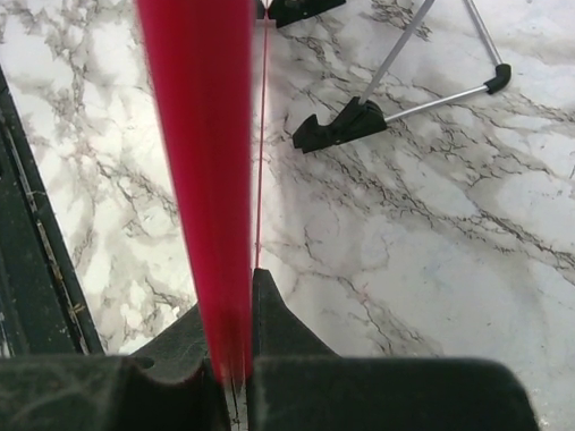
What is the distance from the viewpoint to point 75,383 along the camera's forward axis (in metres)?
0.032

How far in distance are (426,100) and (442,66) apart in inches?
1.33

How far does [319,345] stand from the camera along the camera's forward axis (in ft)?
0.275

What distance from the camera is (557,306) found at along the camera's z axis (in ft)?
0.911

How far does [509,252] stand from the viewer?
29.8 cm

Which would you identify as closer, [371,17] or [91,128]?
[371,17]

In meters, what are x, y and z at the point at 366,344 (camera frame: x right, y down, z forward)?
(0.053, 0.087, 0.303)

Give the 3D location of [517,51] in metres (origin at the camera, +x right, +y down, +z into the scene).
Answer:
(0.177, -0.126, 0.351)

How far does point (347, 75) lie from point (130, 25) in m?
0.289

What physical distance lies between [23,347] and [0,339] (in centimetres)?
3.1

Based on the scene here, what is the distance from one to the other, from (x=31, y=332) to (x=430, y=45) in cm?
43.2

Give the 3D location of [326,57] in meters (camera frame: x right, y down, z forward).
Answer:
(0.035, -0.144, 0.408)

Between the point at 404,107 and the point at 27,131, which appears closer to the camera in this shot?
the point at 404,107

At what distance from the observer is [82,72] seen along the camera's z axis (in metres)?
0.515

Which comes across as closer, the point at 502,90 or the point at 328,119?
the point at 502,90

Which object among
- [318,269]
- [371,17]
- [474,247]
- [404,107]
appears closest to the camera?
[474,247]

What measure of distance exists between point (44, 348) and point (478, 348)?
1.150 feet

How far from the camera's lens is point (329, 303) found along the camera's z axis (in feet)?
1.056

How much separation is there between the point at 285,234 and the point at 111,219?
0.177 m

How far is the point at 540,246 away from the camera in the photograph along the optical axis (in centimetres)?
29.3

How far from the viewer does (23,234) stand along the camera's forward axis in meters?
0.443

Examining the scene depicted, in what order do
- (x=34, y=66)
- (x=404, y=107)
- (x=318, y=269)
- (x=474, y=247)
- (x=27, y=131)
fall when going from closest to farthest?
1. (x=474, y=247)
2. (x=318, y=269)
3. (x=404, y=107)
4. (x=27, y=131)
5. (x=34, y=66)

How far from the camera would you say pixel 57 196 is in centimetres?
44.9
